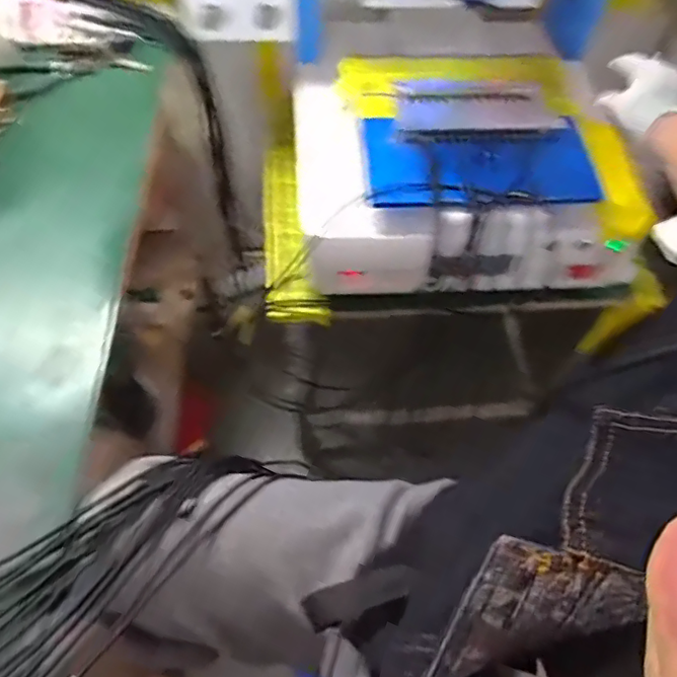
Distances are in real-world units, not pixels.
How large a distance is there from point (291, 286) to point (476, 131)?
1.072 feet

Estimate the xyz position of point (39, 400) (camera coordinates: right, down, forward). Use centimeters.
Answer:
(-34.4, 7.2, 65.3)

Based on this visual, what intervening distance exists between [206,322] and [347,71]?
0.758m

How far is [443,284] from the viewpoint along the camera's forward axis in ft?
2.581

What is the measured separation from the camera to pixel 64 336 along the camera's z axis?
686 mm

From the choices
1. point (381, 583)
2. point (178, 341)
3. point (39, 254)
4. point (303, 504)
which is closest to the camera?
point (381, 583)

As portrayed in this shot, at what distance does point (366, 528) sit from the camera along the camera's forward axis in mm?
538

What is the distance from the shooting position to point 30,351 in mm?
662

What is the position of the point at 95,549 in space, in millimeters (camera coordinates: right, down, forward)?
(-200, 175, 469)

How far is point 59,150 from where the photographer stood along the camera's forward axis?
73.7cm

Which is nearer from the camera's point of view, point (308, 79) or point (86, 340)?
point (86, 340)

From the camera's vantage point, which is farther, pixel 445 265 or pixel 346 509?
pixel 445 265

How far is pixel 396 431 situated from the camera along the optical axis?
1.198m

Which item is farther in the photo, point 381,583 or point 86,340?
point 86,340

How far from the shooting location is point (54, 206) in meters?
0.699

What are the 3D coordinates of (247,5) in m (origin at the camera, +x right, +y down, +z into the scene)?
(-0.128, -0.470, 0.802)

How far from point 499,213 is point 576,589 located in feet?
1.846

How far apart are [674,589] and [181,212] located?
4.041 ft

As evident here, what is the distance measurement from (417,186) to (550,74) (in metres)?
0.318

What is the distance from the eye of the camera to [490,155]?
71.8cm

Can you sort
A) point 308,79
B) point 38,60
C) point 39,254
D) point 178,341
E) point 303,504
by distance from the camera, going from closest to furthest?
point 303,504 < point 39,254 < point 38,60 < point 308,79 < point 178,341

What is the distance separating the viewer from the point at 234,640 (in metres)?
0.514
